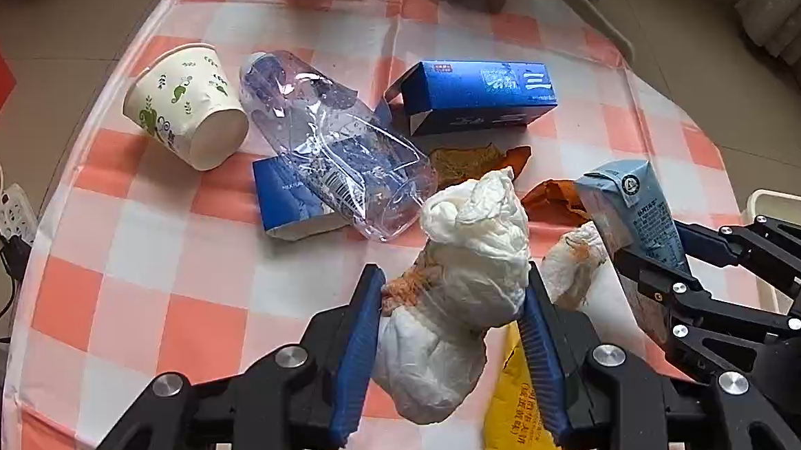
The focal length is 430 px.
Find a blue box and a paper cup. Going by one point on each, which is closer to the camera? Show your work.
Blue box: pixel (480, 96), depth ≈ 29.5 cm
Paper cup: pixel (188, 106), depth ≈ 23.9 cm
Compare the depths: 23.9 < 29.5
Closer to the camera: paper cup
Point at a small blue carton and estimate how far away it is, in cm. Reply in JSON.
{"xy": [294, 196], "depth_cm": 25.7}
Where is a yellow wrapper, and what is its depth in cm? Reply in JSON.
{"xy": [528, 447], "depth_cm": 21.7}
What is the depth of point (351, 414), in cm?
7.2
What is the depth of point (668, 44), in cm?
103.4
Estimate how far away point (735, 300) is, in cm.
32.0
